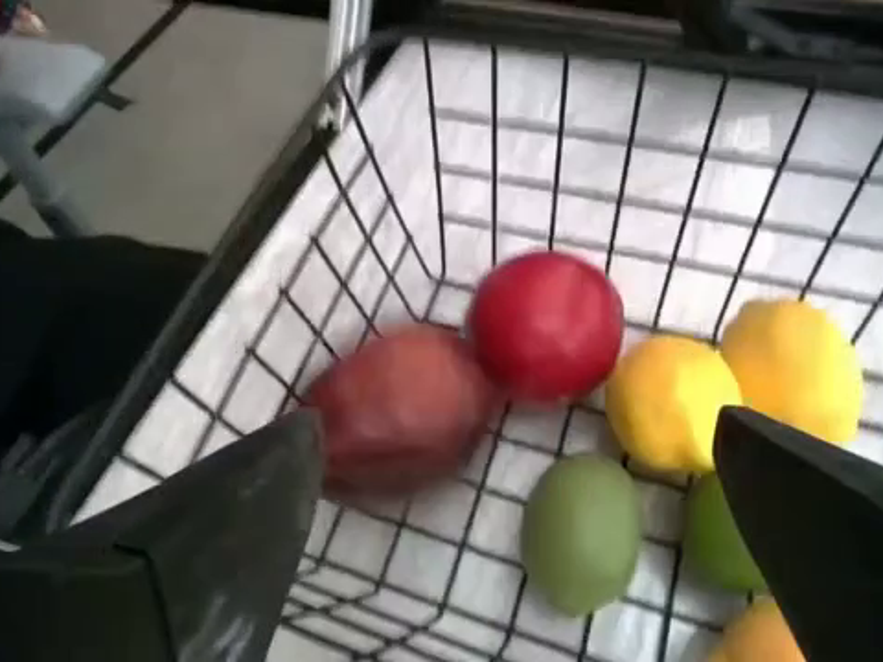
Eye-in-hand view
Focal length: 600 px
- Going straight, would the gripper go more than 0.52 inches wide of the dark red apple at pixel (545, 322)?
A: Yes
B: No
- A: Yes
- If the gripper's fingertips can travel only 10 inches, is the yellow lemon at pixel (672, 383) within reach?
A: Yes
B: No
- A: Yes
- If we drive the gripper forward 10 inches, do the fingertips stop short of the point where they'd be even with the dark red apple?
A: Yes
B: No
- B: No
